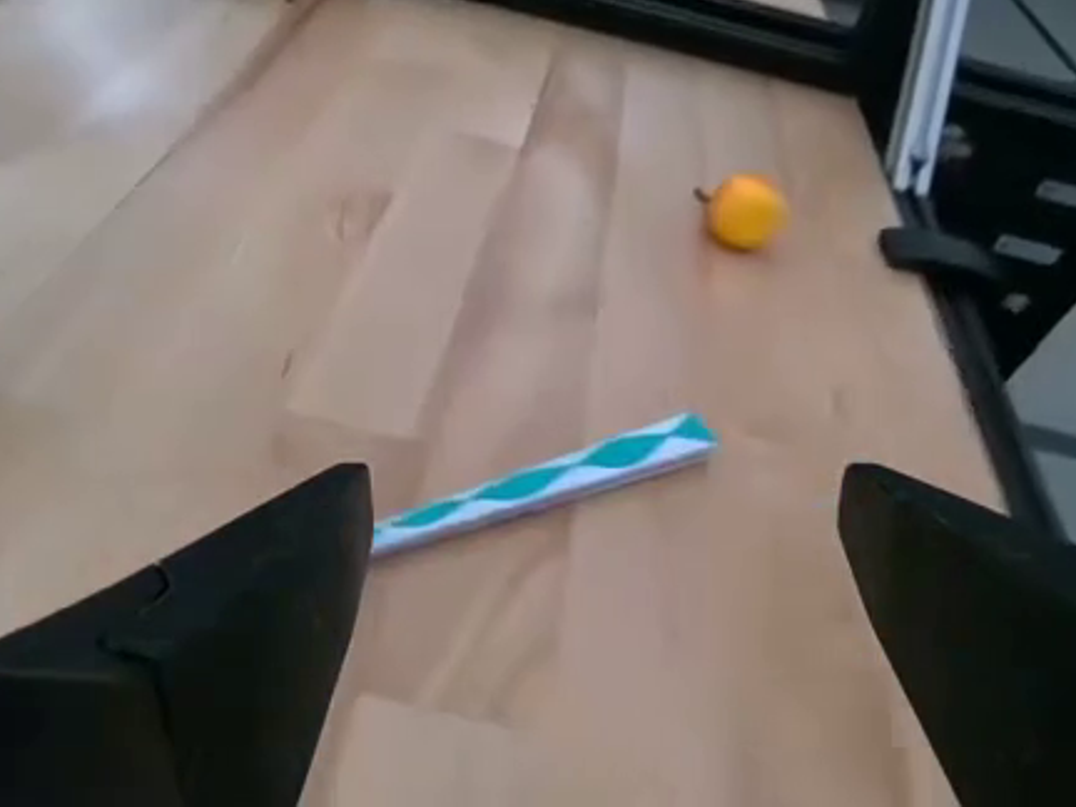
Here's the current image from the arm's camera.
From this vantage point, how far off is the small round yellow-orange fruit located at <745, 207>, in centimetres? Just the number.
34.6
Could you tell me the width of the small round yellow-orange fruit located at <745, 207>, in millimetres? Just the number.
33
